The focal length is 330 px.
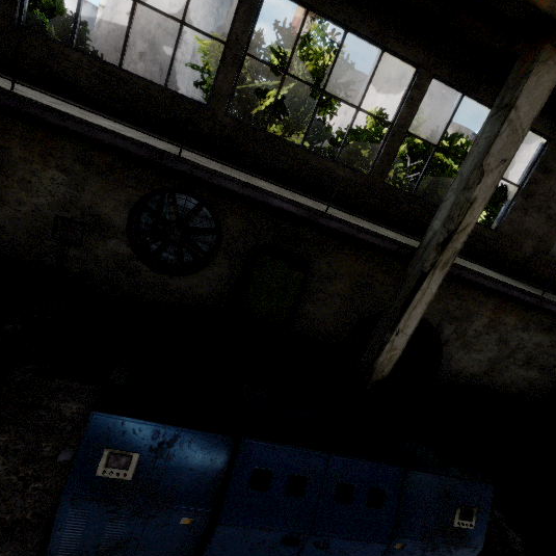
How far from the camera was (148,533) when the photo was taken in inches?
143

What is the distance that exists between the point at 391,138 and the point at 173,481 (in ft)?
25.6

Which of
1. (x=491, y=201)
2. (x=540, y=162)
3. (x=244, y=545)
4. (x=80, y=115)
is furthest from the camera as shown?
(x=491, y=201)

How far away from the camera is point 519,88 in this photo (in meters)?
4.84

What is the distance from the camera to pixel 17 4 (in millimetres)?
5986

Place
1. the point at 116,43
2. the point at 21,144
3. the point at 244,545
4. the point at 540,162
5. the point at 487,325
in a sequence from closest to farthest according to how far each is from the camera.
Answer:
the point at 244,545, the point at 21,144, the point at 540,162, the point at 487,325, the point at 116,43

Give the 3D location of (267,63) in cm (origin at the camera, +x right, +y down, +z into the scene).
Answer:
(-22, -461, 688)

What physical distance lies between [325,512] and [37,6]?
15931 millimetres

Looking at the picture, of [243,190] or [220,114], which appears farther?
[220,114]

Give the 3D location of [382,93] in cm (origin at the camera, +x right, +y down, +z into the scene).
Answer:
(2349, -4156, 7159)

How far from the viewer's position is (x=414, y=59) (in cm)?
710

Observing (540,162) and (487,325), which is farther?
(487,325)

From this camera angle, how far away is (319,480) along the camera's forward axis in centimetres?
385

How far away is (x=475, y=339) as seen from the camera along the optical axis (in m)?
10.4

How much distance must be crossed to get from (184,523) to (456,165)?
19500 millimetres

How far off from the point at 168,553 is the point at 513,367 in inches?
456

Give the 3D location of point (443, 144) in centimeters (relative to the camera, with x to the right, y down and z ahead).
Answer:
(925, -750, 1802)

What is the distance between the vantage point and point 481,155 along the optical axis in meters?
5.20

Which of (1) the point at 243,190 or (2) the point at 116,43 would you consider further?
(2) the point at 116,43

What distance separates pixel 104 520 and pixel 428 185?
64.8 feet

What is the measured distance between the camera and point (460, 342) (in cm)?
1039

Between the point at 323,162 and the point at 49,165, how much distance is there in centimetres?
606

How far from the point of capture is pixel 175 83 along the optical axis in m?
60.7
